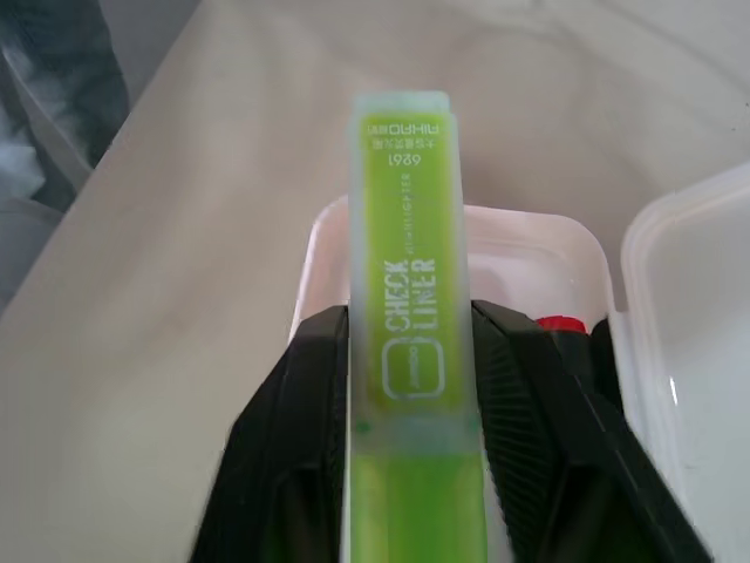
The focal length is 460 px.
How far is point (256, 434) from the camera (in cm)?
6.2
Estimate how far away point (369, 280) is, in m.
0.094
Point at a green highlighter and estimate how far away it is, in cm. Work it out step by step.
Position in the image: (415, 504)
Edge pixels: (350, 327), (470, 327)
Apparent size = 470 − 350 = 120 px
Actual size ≈ 2.4 cm
Distance = focal length × actual size / apparent size = 460 × 2.4 / 120 = 9.2 cm
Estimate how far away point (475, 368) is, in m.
0.090
